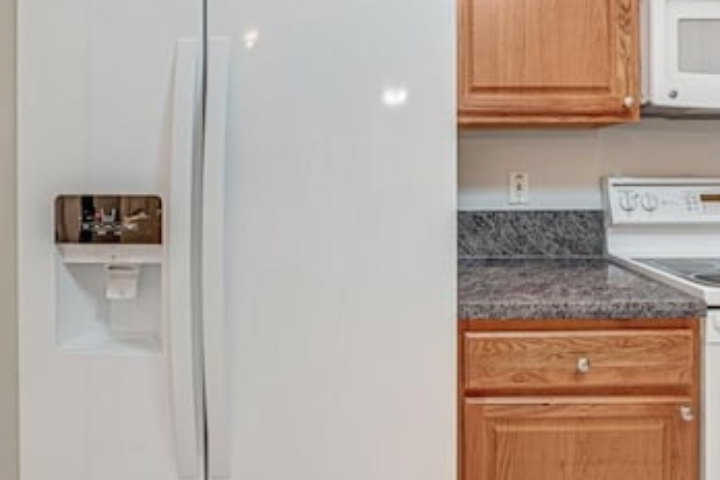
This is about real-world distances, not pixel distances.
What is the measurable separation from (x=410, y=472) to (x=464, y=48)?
3.71 ft

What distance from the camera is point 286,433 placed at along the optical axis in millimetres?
1609

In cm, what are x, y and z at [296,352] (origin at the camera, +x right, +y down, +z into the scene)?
(-13, 23, 159)

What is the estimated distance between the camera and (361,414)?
161 centimetres

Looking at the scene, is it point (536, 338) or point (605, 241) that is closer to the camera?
point (536, 338)

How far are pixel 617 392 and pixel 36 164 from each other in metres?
1.38

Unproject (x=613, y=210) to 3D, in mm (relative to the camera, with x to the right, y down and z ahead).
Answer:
(797, -96, 2381)

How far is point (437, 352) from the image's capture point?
160 centimetres

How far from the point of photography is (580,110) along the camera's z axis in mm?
2106

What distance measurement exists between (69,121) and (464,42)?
1.08 meters

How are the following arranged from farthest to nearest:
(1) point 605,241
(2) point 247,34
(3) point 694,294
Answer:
1. (1) point 605,241
2. (3) point 694,294
3. (2) point 247,34

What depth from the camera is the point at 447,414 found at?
1618 millimetres

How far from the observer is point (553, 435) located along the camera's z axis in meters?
1.79

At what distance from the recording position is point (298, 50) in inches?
60.2

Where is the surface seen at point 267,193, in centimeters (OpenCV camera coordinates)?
(-19, -10, 156)

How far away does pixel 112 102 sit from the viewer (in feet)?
5.04

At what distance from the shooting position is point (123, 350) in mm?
1599

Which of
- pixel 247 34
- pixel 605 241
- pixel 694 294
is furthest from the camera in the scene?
pixel 605 241

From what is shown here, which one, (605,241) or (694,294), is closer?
(694,294)

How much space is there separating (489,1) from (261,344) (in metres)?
1.14

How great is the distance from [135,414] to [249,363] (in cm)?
26

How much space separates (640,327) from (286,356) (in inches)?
32.5
